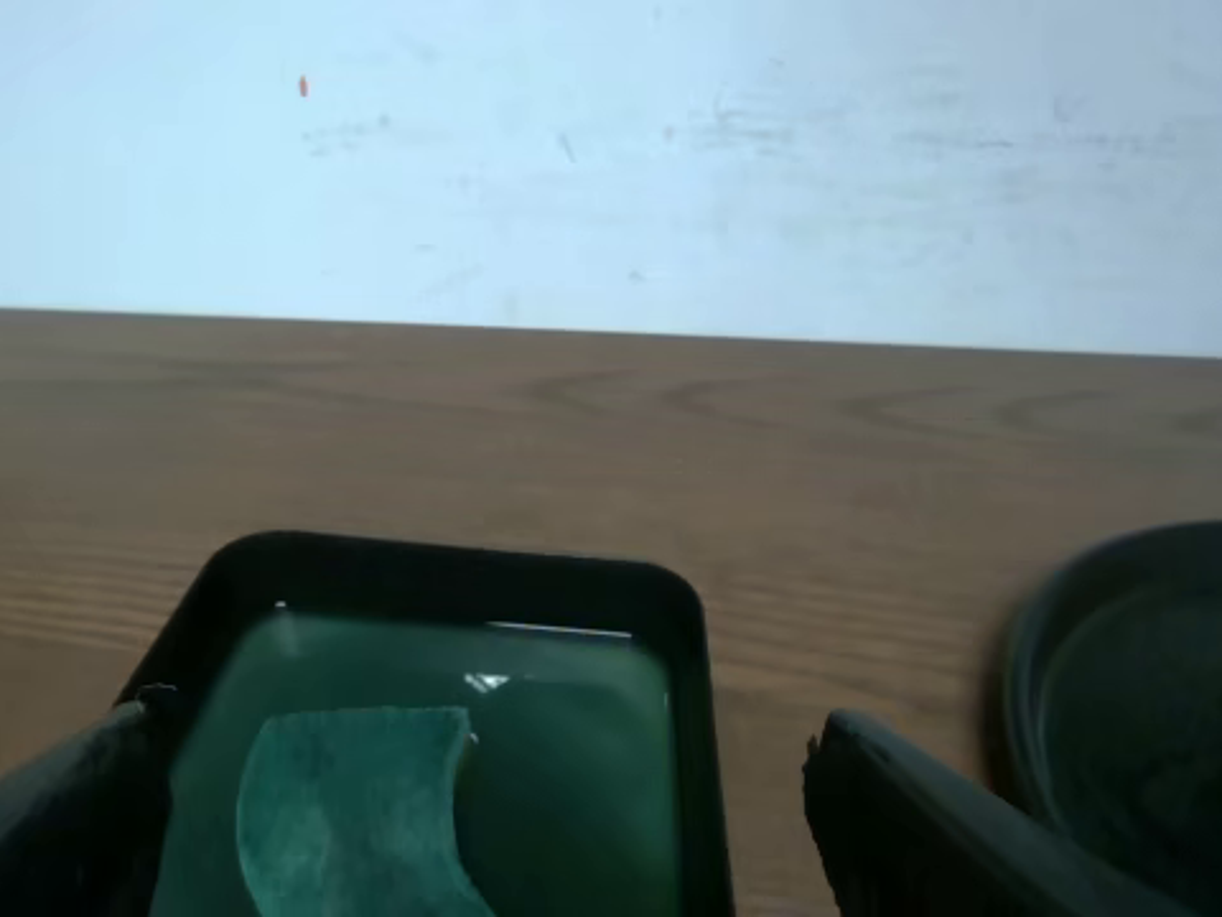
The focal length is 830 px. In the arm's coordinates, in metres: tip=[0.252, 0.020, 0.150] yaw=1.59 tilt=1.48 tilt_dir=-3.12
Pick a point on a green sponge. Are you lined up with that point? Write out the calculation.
Green sponge: pixel (344, 811)
Going straight down, the gripper lands: below the image
Error right in the image ≈ -0.039 m
Error up in the image ≈ 0.085 m
Image right, in the arm's axes = (cos(yaw), sin(yaw)) = (cos(1.59), sin(1.59)) = (-0.019, 1.000)
Image up, in the arm's axes = (-sin(yaw), cos(yaw)) = (-1.000, -0.019)
Move = error right · image right + error up · image up = -0.039 · (-0.019, 1.000) + 0.085 · (-1.000, -0.019) = (-0.084, -0.041) m
Target = tip + move = (0.252, 0.020) + (-0.084, -0.041) = (0.168, -0.021) m
Length of the move = √((-0.084)² + (-0.041)²) = 0.093 m
Lined up (within 0.02 m)? 0.093 ≥ 0.02, so no
